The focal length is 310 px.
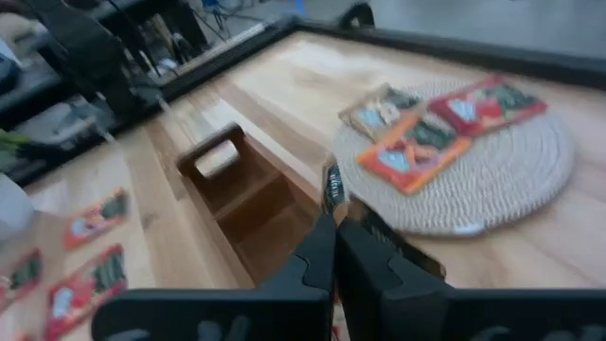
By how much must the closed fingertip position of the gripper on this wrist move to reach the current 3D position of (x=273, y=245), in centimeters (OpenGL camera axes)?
(-3.6, -4.1, -14.1)

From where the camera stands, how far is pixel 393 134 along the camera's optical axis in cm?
29.2

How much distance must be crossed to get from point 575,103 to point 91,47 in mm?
614

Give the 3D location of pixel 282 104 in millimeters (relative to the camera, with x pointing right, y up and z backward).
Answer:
(-30, 94, -431)

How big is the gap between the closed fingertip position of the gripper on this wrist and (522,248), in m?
0.157

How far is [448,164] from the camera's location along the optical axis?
250mm

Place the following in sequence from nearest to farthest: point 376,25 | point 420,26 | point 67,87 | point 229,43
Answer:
point 376,25, point 229,43, point 67,87, point 420,26

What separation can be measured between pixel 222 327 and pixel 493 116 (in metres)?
0.298

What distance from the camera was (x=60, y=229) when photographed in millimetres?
380

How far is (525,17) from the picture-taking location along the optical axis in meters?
2.075

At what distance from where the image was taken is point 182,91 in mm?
573

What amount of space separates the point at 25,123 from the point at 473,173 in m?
0.997

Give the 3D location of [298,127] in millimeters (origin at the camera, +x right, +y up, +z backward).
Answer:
(-7, 55, -376)

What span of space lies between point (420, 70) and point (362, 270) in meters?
0.371

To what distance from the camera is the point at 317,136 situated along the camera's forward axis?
35.0cm

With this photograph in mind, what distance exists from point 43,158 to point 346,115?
510 mm

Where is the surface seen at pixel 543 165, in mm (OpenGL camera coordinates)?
(174, 5, -223)

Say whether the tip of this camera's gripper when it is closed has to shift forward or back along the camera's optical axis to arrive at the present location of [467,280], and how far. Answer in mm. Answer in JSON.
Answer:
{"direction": "forward", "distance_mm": 82}

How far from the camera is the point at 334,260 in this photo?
3.05 inches

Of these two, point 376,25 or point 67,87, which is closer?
point 376,25

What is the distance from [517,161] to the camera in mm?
232

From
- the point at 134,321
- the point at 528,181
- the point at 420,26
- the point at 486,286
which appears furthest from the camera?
the point at 420,26

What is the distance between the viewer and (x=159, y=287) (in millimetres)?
264

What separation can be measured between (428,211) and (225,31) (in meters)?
4.222

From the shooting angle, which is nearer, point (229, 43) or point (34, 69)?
point (229, 43)

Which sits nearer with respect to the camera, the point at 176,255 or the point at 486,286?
the point at 486,286

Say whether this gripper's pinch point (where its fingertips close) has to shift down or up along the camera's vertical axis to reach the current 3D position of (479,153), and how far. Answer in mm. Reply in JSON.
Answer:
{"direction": "up", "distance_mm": 33}
